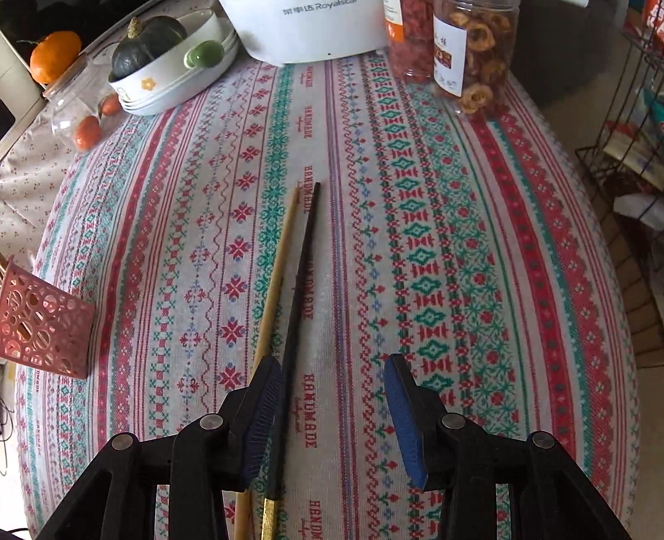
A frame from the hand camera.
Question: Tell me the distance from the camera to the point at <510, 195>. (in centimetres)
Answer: 17.5

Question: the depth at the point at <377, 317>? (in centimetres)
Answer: 16.6

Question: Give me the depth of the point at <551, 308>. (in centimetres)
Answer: 14.3

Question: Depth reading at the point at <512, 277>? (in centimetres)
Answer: 15.7

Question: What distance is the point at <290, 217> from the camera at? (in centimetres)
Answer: 20.0

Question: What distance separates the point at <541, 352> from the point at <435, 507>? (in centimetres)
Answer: 10.1

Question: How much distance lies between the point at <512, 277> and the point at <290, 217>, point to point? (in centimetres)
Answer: 14.5

